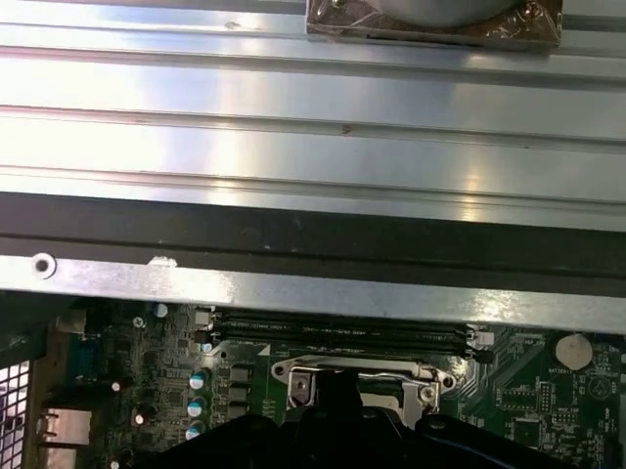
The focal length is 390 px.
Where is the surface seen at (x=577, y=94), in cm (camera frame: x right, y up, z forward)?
(17.1, 9.3, 24.6)

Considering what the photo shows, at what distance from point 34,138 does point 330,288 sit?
26.9cm

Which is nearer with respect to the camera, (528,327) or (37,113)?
(528,327)

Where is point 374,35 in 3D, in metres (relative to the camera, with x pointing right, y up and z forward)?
(0.040, 0.130, 0.246)

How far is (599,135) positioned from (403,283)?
0.252 meters

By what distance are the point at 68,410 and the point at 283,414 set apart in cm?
10.8

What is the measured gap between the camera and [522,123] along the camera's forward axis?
246 mm

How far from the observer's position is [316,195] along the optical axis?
25.0 cm

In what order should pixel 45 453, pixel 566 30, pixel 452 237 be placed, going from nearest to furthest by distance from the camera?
1. pixel 452 237
2. pixel 45 453
3. pixel 566 30

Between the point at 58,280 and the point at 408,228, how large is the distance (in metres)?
0.066

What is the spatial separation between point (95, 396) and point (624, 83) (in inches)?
14.47

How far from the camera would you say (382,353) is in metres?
0.215

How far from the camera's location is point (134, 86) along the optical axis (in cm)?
25.1

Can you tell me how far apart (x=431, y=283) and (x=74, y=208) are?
0.220ft

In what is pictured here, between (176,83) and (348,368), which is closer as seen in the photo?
(348,368)

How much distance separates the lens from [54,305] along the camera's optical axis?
161 millimetres

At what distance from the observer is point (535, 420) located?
0.213m

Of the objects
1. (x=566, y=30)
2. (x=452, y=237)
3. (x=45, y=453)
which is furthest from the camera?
(x=566, y=30)

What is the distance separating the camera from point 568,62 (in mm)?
246

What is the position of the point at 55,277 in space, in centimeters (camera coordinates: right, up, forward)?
(-4.8, -0.7, 7.2)

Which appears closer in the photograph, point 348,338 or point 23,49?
point 348,338

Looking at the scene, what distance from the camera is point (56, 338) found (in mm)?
197

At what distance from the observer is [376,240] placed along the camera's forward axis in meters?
0.070
